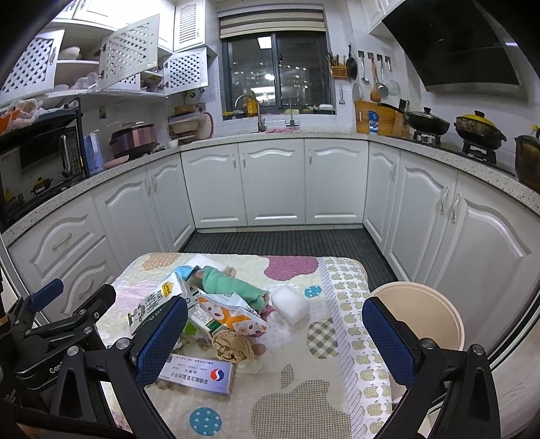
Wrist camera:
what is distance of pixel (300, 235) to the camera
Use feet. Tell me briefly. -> Measured from the camera, pixel (300, 235) is 5.1 ft away.
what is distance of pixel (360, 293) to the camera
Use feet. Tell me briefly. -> Measured from the camera, pixel (360, 293) is 1.1 ft away.
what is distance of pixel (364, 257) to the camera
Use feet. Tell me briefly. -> Measured from the camera, pixel (364, 257) is 4.1 ft away.
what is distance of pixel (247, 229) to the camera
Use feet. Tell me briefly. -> Measured from the camera, pixel (247, 229) is 5.4 ft away.
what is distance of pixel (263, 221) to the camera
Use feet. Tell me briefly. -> Measured from the camera, pixel (263, 221) is 5.3 ft away.
